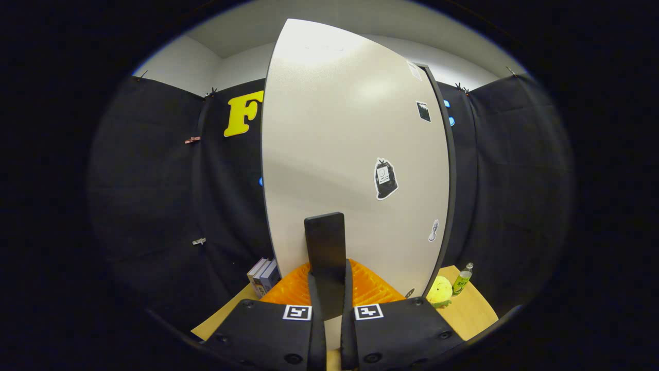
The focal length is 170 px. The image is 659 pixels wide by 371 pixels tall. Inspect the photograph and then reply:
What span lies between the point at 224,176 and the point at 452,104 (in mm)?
1360

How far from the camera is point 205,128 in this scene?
0.713m

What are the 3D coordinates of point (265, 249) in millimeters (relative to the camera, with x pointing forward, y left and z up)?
(781, 352, -342)

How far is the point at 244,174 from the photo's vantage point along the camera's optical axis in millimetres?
747

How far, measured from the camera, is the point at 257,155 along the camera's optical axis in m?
0.734

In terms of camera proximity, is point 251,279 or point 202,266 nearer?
point 251,279

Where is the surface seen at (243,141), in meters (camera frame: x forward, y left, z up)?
(0.727, 0.451, 0.289)

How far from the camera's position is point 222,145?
2.389 feet

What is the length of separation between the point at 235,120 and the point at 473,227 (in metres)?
1.534

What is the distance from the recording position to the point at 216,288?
68.7 cm

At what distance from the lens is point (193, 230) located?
0.687m

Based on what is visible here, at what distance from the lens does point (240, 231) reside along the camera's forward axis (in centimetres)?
77.3

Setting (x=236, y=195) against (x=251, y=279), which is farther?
(x=236, y=195)

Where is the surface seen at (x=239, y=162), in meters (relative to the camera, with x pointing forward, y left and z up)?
(0.740, 0.473, 0.170)

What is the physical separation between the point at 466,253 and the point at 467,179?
1.775 ft

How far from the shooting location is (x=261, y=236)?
772 mm

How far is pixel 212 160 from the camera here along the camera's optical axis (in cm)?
73.2

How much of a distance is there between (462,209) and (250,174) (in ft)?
3.836

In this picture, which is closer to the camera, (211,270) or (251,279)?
(251,279)

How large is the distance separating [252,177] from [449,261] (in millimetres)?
1296

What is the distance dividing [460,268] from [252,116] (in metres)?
1.632
